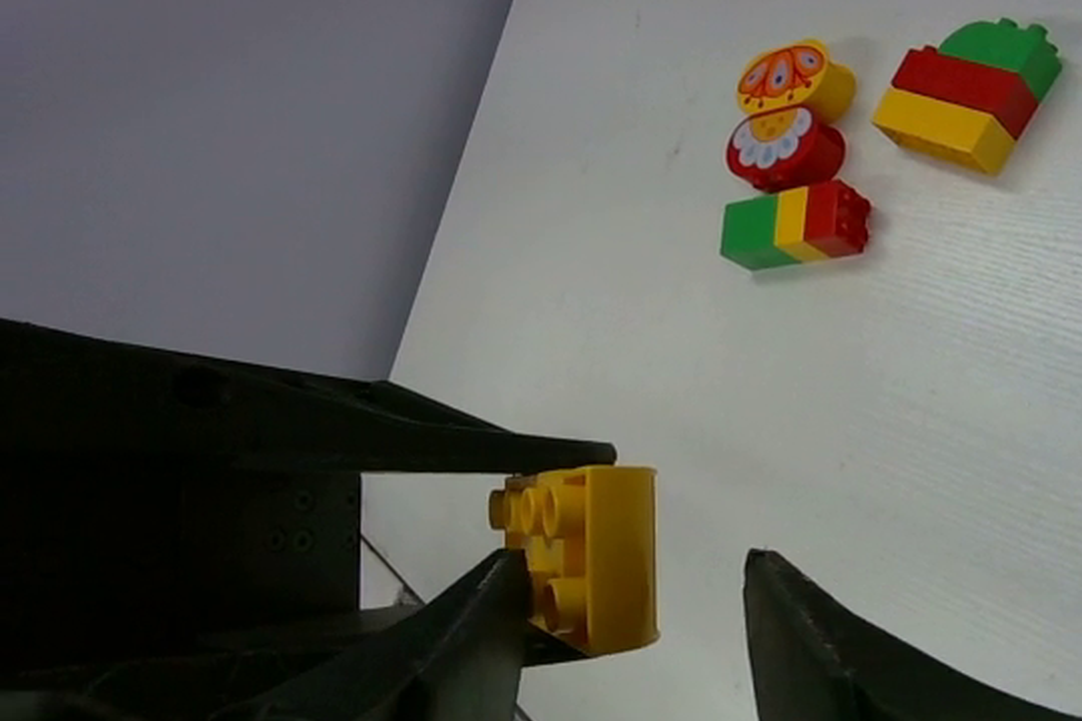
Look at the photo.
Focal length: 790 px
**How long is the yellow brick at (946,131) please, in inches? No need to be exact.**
Roughly 3 in.

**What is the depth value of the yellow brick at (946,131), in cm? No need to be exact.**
Approximately 38 cm.

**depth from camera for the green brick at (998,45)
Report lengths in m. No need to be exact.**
That's 0.36 m.

